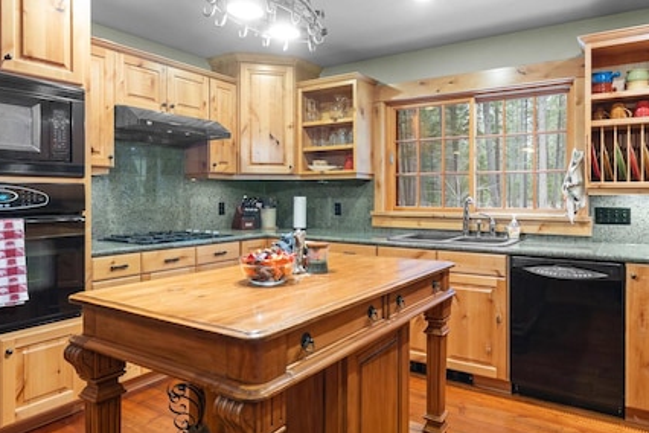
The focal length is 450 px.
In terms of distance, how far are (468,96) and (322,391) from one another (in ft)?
9.22

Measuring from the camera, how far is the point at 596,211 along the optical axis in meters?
2.93

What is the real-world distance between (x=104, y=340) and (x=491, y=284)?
2157 millimetres

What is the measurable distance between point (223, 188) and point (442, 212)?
2059mm

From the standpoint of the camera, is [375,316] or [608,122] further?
[608,122]

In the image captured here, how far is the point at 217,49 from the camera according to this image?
394 centimetres

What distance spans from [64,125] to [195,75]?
139 cm

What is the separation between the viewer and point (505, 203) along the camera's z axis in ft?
11.1

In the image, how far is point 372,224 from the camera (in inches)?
159

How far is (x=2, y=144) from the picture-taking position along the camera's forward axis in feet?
7.61

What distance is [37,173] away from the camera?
2.42m

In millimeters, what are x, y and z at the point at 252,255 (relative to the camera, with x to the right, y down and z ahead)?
(-247, 137, 1618)

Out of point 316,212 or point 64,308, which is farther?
point 316,212

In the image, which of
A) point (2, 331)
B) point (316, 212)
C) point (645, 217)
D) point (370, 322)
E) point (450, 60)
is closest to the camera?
point (370, 322)

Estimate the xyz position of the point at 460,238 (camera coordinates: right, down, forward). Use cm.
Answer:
(105, 17, 337)

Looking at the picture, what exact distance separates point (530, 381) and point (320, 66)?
324 centimetres

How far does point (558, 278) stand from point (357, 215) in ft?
6.61

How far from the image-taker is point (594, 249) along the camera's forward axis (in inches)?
103

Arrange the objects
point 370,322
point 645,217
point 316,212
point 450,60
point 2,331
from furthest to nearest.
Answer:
point 316,212 > point 450,60 > point 645,217 > point 2,331 > point 370,322

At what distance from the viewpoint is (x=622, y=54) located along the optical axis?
2.77 meters

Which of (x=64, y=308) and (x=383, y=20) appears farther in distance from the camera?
(x=383, y=20)

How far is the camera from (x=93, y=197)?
3.41 meters

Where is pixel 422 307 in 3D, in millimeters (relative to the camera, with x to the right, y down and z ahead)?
(399, 364, 1777)
